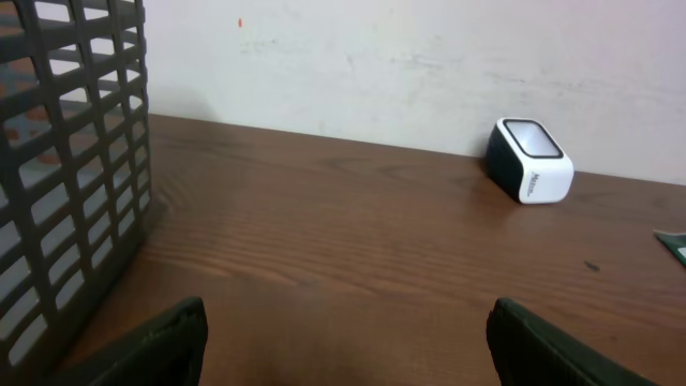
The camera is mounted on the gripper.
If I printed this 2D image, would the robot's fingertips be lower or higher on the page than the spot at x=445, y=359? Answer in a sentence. In the 2D image, the robot's fingertips appear higher than the spot at x=445, y=359.
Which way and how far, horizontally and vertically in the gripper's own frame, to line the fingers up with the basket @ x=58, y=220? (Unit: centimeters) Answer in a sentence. Aligning the claw with the basket @ x=58, y=220 in the gripper's frame takes 16.7 cm to the left and 3.0 cm down.
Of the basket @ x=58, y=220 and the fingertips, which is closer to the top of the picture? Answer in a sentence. The basket @ x=58, y=220 is nearer the top of the picture than the fingertips.
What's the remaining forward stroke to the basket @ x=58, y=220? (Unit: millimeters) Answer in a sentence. The fingertips would draw even with the basket @ x=58, y=220 after a forward move of 102 mm.
